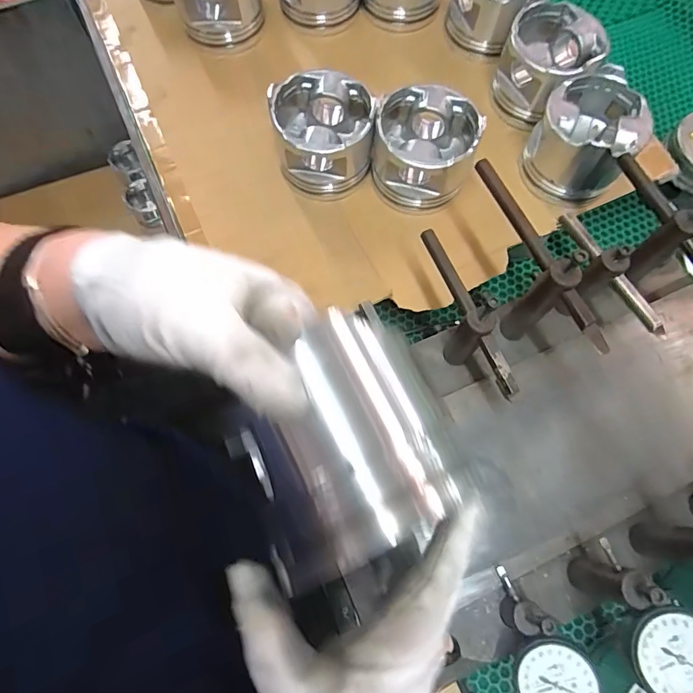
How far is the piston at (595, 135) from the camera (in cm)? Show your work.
Edge pixels: (626, 80), (532, 188)
Physical size ≈ 14.8 cm
Apparent size = sqrt((626 - 532)^2 + (188 - 80)^2) = 143 px
Focal length ≈ 440 px
Distance = focal length * physical size / apparent size = 440 * 14.8 / 143 = 45.5 cm
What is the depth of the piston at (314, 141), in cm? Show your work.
Edge pixels: (323, 70), (323, 197)
Physical size ≈ 13.0 cm
Apparent size = 197 - 70 = 127 px
Distance = focal length * physical size / apparent size = 440 * 13.0 / 127 = 45.0 cm
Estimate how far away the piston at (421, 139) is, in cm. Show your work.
Edge pixels: (426, 85), (426, 210)
Physical size ≈ 12.7 cm
Apparent size = 210 - 85 = 125 px
Distance = focal length * physical size / apparent size = 440 * 12.7 / 125 = 44.7 cm
